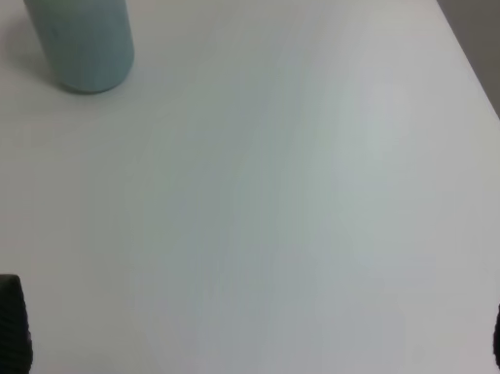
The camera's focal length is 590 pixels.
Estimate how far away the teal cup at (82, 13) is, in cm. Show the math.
Actual span ≈ 6.5 cm
Endpoints: (32, 23), (125, 5)
Span in pixels = sqrt((125 - 32)^2 + (23 - 5)^2) = 95 px
Depth = focal length * actual span / span in pixels = 590 * 6.5 / 95 = 40.4 cm
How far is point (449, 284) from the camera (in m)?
0.385
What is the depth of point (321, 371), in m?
0.345
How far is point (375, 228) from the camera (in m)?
0.409
